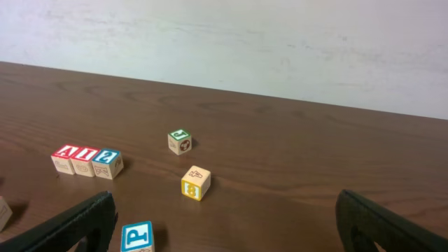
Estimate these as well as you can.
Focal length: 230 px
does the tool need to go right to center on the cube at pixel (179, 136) no
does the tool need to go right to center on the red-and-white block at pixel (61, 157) no
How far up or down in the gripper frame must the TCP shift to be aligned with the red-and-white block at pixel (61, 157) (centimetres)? down: 10.4 centimetres
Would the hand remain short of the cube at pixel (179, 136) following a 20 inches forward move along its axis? no
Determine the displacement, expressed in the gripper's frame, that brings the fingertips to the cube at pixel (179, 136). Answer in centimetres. left: 7.3 centimetres, then down: 10.5 centimetres, then forward: 26.7 centimetres
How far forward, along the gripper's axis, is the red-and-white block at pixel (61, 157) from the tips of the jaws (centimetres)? about 20.0 centimetres
